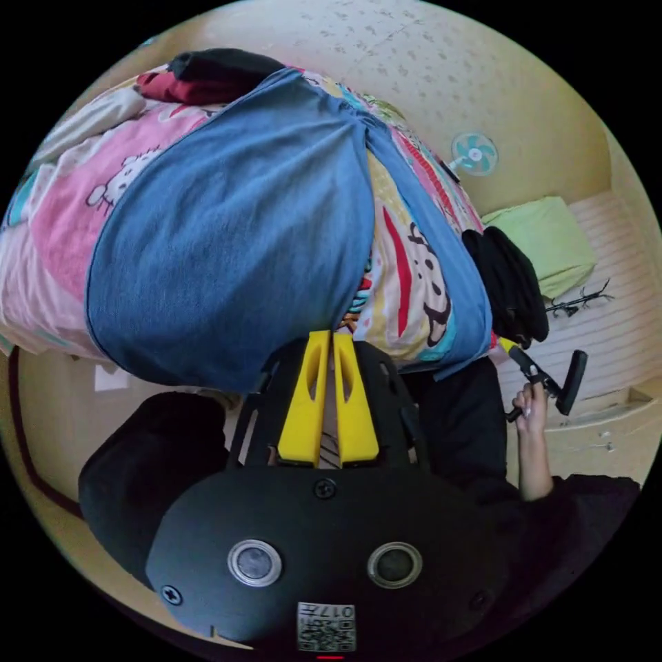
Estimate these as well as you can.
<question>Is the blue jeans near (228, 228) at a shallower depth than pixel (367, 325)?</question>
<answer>Yes.</answer>
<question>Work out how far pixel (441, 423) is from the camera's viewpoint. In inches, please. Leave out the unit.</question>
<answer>14.6</answer>
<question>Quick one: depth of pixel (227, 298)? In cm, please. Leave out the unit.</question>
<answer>9.8</answer>
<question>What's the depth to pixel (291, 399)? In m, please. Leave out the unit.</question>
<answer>0.079</answer>
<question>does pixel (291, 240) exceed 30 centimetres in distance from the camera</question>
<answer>No.</answer>
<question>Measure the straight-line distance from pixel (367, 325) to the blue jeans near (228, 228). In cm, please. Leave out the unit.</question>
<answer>12.6</answer>
